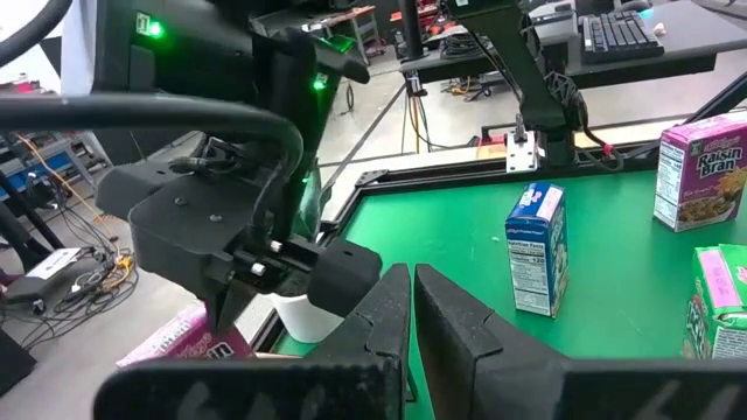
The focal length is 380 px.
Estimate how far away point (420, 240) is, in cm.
58.3
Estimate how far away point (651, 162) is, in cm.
57.9
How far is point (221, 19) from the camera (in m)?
0.170
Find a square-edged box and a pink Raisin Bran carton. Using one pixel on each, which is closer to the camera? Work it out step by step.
Square-edged box: pixel (535, 222), depth ≈ 35.0 cm
Pink Raisin Bran carton: pixel (702, 179), depth ≈ 42.2 cm
Depths: 35.0 < 42.2
Answer: square-edged box
